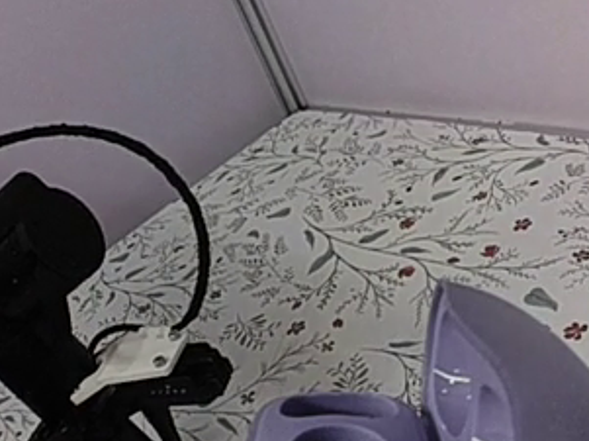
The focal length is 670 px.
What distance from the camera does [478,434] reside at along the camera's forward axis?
0.073m

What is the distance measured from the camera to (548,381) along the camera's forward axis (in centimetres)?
6.9

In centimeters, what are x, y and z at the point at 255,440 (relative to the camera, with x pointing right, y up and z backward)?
(-0.6, -3.0, -8.9)

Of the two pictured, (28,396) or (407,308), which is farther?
(407,308)

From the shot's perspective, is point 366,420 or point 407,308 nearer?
point 366,420

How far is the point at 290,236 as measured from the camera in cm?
69.9

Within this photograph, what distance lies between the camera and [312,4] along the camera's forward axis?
2.862 feet

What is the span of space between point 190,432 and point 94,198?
0.486 metres

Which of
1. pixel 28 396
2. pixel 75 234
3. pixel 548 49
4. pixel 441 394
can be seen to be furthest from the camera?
pixel 548 49

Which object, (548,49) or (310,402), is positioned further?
(548,49)

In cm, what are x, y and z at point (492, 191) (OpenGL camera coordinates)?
(18.7, 2.7, -61.2)

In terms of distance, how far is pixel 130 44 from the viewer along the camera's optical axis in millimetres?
895

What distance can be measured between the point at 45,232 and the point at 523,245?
370 mm

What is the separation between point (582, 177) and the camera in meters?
0.565

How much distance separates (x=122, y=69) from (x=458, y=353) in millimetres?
884

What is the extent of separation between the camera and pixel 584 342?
0.416 metres

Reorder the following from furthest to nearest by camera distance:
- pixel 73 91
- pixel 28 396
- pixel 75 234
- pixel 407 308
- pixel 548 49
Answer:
pixel 73 91
pixel 548 49
pixel 407 308
pixel 28 396
pixel 75 234

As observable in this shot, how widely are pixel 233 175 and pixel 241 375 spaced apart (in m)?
0.401

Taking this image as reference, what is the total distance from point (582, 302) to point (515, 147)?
25.3 cm

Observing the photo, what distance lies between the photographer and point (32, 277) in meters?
0.343

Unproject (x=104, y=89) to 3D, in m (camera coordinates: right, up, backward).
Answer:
(-0.264, 0.180, -0.888)

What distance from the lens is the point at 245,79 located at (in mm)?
1013

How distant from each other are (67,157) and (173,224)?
0.180m
